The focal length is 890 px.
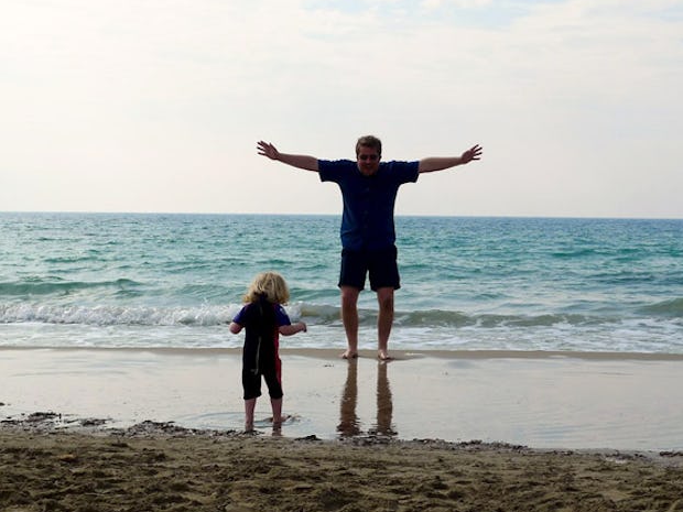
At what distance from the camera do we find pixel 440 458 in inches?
180

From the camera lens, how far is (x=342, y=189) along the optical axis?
25.2ft

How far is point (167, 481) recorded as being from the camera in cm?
383

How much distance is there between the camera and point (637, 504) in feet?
11.8

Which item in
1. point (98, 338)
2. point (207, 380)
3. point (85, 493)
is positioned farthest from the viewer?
point (98, 338)

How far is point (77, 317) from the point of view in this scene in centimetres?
1332

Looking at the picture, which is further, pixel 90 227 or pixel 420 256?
pixel 90 227

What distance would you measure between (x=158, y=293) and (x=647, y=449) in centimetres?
1390

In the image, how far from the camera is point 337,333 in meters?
11.3

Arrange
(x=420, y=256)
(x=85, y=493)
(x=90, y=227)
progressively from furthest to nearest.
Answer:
(x=90, y=227) > (x=420, y=256) > (x=85, y=493)

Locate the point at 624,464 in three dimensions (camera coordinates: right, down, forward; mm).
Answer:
(1426, 1051, 4506)

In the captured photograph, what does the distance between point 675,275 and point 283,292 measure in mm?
19936

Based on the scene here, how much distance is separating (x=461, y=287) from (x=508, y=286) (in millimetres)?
1104

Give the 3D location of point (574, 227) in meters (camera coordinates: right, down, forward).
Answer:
(19.53, -2.40, 74.85)

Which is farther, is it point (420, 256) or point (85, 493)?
point (420, 256)

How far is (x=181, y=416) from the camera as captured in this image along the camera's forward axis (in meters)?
5.94

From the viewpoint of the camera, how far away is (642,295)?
1785cm

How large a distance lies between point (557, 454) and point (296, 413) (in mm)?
1934

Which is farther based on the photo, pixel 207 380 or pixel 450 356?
pixel 450 356

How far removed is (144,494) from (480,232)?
53678 mm

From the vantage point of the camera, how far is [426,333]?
11.5 metres

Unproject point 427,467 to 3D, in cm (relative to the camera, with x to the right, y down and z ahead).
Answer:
(42, 103, 433)

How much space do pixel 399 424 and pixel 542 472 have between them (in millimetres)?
1627
